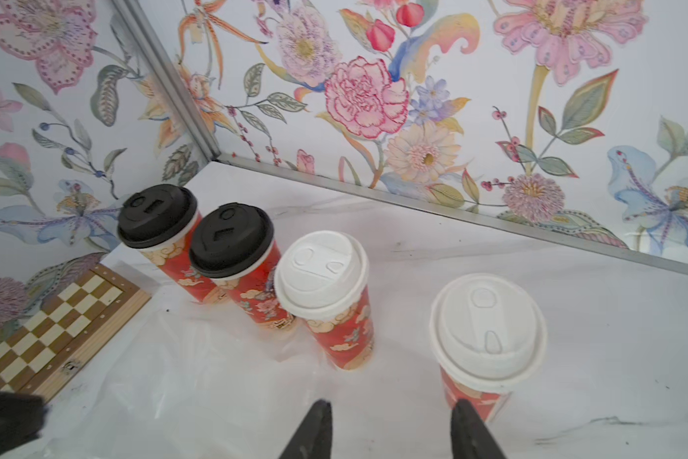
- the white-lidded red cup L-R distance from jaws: 71mm to the right
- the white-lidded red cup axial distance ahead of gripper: 125mm
